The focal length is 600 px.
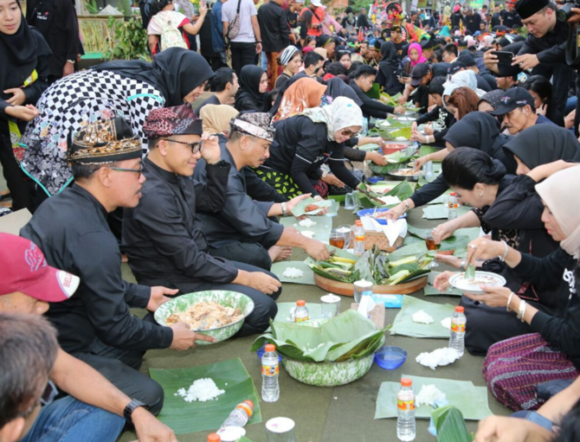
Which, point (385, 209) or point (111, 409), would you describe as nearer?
point (111, 409)

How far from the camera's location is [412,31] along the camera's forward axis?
1495 centimetres

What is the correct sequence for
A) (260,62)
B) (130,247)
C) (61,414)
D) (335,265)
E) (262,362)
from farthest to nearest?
1. (260,62)
2. (335,265)
3. (130,247)
4. (262,362)
5. (61,414)

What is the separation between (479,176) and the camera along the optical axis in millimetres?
3852

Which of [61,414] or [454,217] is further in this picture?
[454,217]

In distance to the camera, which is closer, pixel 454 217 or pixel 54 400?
pixel 54 400

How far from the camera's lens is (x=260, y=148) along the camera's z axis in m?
4.33

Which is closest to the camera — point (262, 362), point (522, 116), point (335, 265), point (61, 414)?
point (61, 414)

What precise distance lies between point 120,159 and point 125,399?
3.48ft

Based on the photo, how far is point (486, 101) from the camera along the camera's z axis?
598 cm

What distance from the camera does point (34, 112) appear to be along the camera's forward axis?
4.27m

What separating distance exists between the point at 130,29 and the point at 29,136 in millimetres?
5381

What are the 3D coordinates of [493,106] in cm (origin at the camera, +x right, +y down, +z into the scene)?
(201, -113, 589)

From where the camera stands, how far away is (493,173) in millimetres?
3889

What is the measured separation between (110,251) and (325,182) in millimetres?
3992

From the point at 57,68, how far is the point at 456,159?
13.9 feet

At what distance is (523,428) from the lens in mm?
1905

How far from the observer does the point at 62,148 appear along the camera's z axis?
4.11 meters

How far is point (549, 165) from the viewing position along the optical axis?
3531mm

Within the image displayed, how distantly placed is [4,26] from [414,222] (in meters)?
3.72

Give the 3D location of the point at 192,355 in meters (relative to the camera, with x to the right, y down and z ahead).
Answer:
(-0.56, 0.77, 3.40)

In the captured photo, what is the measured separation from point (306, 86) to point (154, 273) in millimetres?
3943

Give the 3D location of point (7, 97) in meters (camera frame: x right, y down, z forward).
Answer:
(-2.17, -0.95, 4.59)
